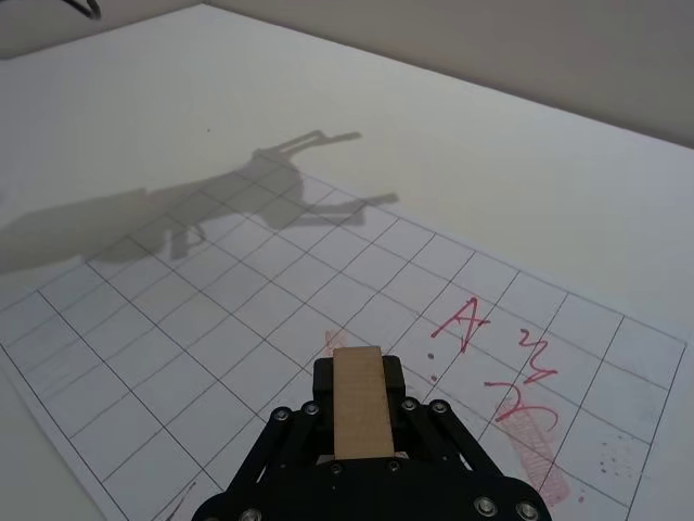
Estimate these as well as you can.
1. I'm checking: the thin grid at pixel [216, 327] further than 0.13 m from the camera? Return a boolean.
true
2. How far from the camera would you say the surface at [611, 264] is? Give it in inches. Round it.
Estimated at 9 in.
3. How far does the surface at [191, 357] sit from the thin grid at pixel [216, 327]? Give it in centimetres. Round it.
Roughly 2 cm.
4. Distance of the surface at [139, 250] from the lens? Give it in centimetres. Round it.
I'd say 26 cm.
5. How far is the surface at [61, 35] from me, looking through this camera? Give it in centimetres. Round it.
I'd say 52 cm.
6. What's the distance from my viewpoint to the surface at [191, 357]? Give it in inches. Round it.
Looks like 8 in.
